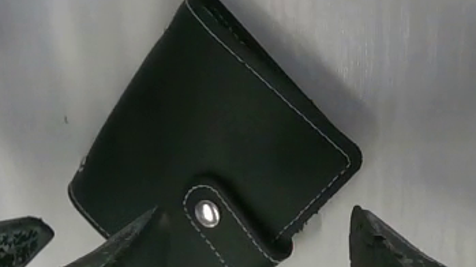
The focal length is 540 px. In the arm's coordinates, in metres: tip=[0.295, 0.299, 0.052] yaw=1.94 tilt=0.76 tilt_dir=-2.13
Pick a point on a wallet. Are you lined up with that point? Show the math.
Wallet: at (210, 139)
Spot straight below the gripper: (298, 192)
Gap right in the image ≈ -0.032 m
Gap up in the image ≈ 0.014 m
Image right, in the arm's axes = (cos(yaw), sin(yaw)) = (cos(1.94), sin(1.94)) = (-0.361, 0.933)
Image up, in the arm's axes = (-sin(yaw), cos(yaw)) = (-0.933, -0.361)
Move = gap right × image right + gap up × image up = -0.032 × (-0.361, 0.933) + 0.014 × (-0.933, -0.361) = (-0.002, -0.035) m
Target = tip + move = (0.295, 0.299) + (-0.002, -0.035) = (0.293, 0.264) m
Distance to move = √((-0.002)² + (-0.035)²) = 0.035 m
Lined up (within 0.02 m)? 0.035 ≥ 0.02, so no
